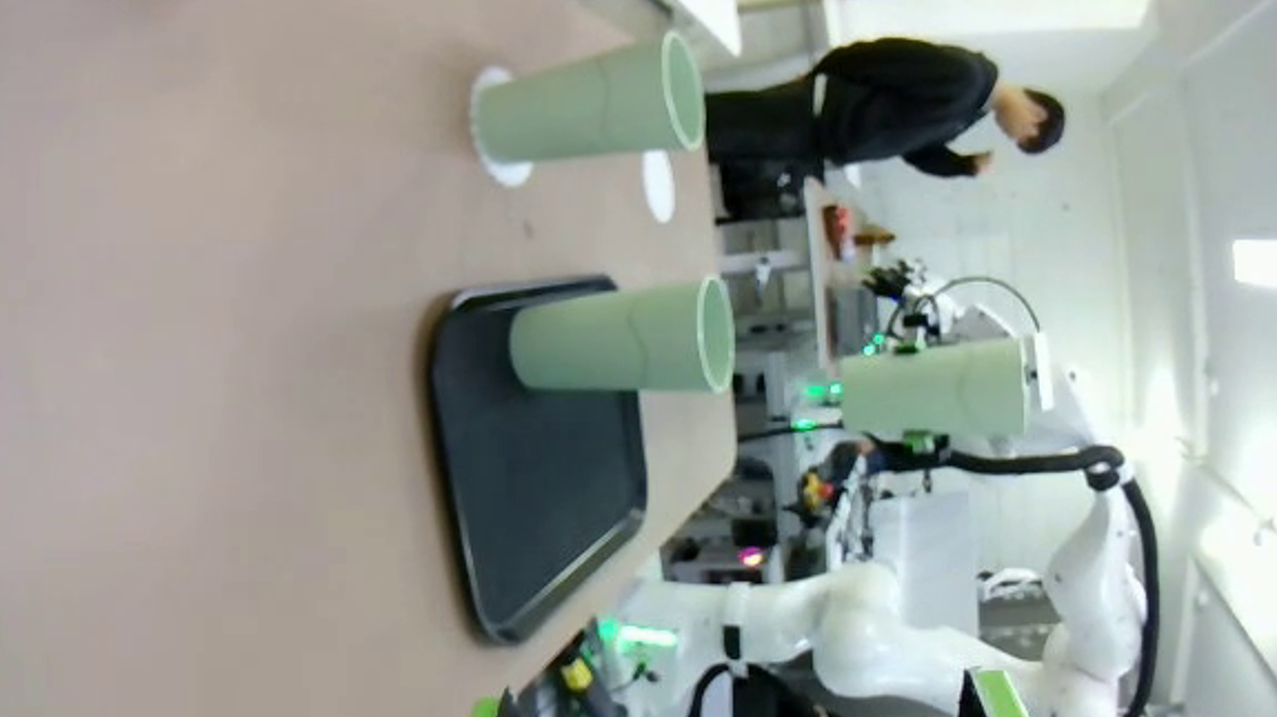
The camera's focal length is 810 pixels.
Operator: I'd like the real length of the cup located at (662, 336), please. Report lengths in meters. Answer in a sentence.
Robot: The length of the cup located at (662, 336) is about 0.17 m.
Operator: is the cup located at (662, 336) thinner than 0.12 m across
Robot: Yes.
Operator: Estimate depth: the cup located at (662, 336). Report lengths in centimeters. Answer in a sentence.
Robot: The z-distance from the camera to the cup located at (662, 336) is 57 cm.
